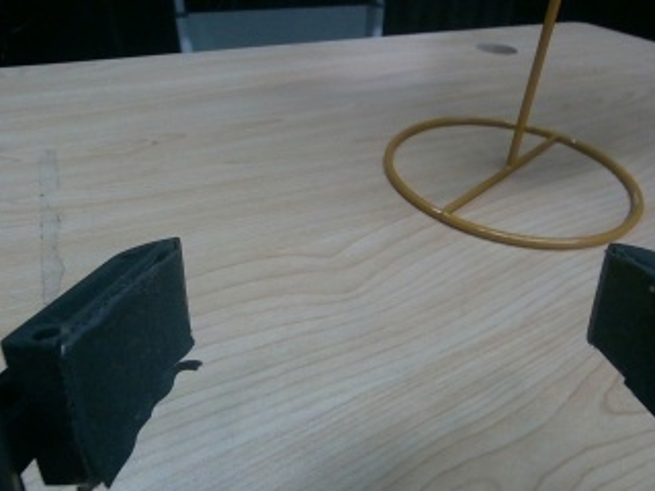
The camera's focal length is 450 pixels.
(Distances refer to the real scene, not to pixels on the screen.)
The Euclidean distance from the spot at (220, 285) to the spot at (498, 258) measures 13.3 cm.
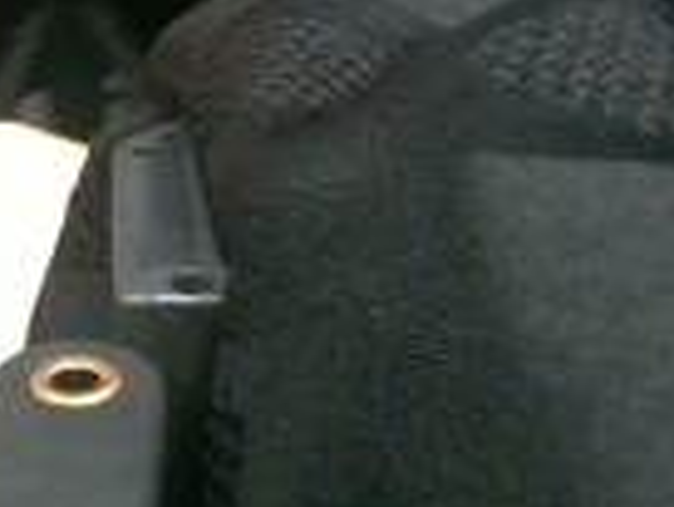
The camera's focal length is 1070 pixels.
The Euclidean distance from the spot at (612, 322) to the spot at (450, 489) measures 1.5 cm.
